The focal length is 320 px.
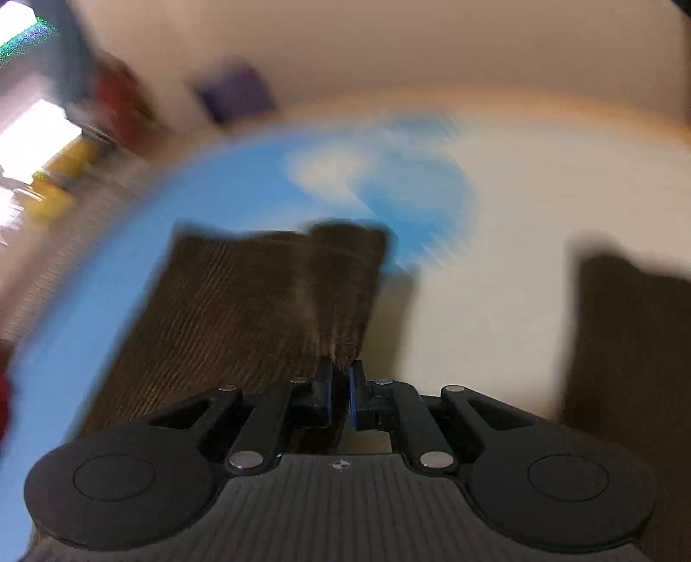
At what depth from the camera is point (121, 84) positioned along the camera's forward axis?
0.782 metres

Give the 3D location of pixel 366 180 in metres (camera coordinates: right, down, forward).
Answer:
(0.035, -0.139, 0.402)

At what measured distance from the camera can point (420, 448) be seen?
0.061 meters

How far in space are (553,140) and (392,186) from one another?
0.212 metres

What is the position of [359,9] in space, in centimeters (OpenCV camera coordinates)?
(5.3, -72.6, 61.1)

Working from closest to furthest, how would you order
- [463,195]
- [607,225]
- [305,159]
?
[607,225] < [463,195] < [305,159]

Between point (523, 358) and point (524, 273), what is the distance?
2.99 inches

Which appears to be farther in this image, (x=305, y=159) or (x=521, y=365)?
(x=305, y=159)

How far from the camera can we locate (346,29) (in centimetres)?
67.9

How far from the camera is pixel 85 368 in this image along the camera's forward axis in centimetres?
37.1

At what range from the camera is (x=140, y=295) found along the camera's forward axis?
436 mm

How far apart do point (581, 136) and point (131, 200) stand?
1165 mm

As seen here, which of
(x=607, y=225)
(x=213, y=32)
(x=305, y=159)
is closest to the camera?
(x=607, y=225)

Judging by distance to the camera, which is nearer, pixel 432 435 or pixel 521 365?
pixel 432 435

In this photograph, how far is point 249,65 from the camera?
906mm

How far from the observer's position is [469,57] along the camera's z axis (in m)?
0.589

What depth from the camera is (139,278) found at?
0.474 metres

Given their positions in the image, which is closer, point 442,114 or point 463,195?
point 463,195

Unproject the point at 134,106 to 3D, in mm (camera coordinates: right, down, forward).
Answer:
(-737, -659, 866)

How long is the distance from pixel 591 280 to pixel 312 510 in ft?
0.811

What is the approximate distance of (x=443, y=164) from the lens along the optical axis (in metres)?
0.357

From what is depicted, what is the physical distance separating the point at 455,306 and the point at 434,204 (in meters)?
0.131

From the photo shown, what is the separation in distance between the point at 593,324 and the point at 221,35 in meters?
1.270
